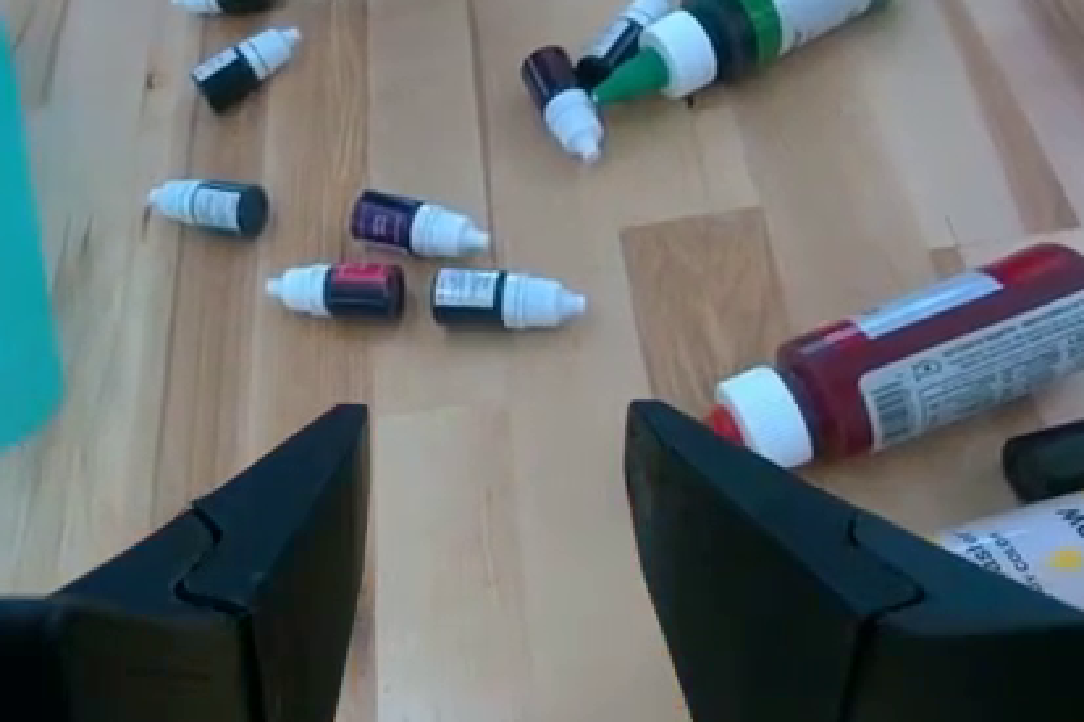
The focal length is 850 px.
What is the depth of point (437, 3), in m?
0.364
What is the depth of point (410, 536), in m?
0.256
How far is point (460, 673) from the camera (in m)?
0.234
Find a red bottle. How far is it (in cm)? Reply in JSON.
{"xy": [896, 371], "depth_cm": 21.4}
